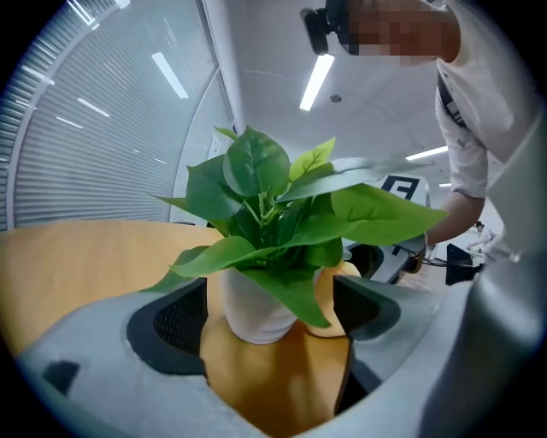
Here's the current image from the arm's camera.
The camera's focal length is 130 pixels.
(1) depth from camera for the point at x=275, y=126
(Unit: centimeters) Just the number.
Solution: 307.8
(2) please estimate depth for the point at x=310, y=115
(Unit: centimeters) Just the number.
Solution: 253.2
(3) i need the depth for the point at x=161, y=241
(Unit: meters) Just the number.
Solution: 0.304
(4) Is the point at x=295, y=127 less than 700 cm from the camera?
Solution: Yep.
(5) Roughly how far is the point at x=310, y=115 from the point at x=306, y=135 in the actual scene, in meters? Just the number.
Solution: 0.661
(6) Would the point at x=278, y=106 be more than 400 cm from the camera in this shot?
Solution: Nope.
